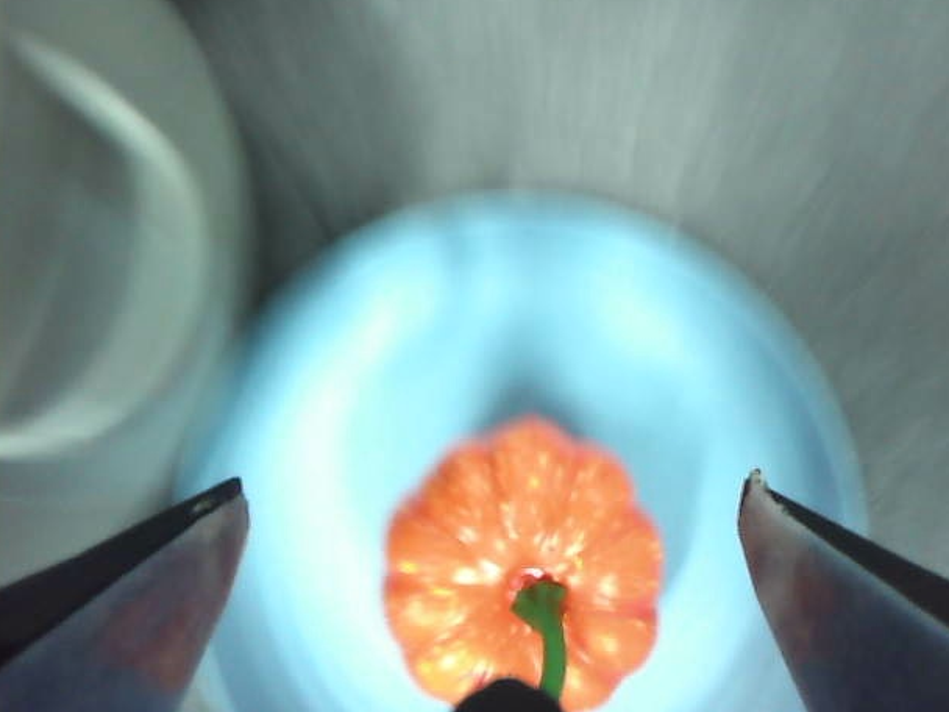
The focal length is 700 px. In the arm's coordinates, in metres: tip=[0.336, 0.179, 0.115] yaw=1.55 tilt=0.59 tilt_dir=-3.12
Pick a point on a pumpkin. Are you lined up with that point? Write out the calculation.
Pumpkin: at (526, 559)
Spot straight below the gripper: (499, 501)
Error right in the image ≈ 0.007 m
Error up in the image ≈ -0.014 m
Image right, in the arm's axes = (cos(yaw), sin(yaw)) = (cos(1.55), sin(1.55)) = (0.021, 1.000)
Image up, in the arm's axes = (-sin(yaw), cos(yaw)) = (-1.000, 0.021)
Move = error right * image right + error up * image up = 0.007 * (0.021, 1.000) + (-0.014) * (-1.000, 0.021) = (0.014, 0.007) m
Target = tip + move = (0.336, 0.179) + (0.014, 0.007) = (0.350, 0.186) m
Distance to move = sqrt(0.014^2 + 0.007^2) = 0.016 m
Lined up (within 0.02 m)? 0.016 < 0.02, so yes
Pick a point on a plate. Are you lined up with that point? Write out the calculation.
Plate: at (718, 395)
Spot straight below the gripper: (499, 501)
Error right in the image ≈ 0.070 m
Error up in the image ≈ 0.035 m
Image right, in the arm's axes = (cos(yaw), sin(yaw)) = (cos(1.55), sin(1.55)) = (0.021, 1.000)
Image up, in the arm's axes = (-sin(yaw), cos(yaw)) = (-1.000, 0.021)
Move = error right * image right + error up * image up = 0.070 * (0.021, 1.000) + 0.035 * (-1.000, 0.021) = (-0.034, 0.071) m
Target = tip + move = (0.336, 0.179) + (-0.034, 0.071) = (0.302, 0.250) m
Distance to move = sqrt((-0.034)^2 + 0.071^2) = 0.079 m
Lined up (within 0.02 m)? 0.079 >= 0.02, so no
